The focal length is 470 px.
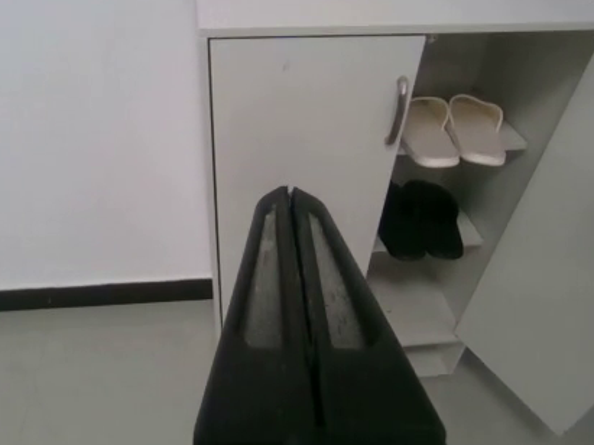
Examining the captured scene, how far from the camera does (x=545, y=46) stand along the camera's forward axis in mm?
629

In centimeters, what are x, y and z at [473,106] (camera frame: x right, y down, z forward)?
(24.0, -15.9, 67.3)

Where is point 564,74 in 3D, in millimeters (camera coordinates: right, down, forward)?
(321, -179, 600)

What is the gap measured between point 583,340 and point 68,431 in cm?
82.5

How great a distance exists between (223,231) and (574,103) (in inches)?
17.18

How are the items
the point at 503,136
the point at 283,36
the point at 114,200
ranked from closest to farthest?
1. the point at 283,36
2. the point at 503,136
3. the point at 114,200

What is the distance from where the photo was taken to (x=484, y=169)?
77.5cm

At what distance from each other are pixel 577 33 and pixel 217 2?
414 millimetres

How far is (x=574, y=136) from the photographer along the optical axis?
58.7cm

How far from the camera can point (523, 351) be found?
751mm

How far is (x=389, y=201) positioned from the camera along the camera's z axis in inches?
32.14

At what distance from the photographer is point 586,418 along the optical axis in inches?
36.74

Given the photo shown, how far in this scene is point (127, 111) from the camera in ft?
2.38

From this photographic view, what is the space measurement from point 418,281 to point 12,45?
810mm

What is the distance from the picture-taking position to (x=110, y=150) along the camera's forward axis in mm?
765

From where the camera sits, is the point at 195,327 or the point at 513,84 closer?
the point at 513,84

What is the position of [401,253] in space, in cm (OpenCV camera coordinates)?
(15.8, 4.8, 74.5)

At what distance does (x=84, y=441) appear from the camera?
79.7cm

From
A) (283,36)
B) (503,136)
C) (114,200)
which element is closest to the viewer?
(283,36)

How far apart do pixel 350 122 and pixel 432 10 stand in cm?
13.3

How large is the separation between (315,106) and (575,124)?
316 mm

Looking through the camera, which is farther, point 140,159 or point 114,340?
point 114,340

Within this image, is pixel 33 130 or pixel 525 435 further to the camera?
pixel 525 435
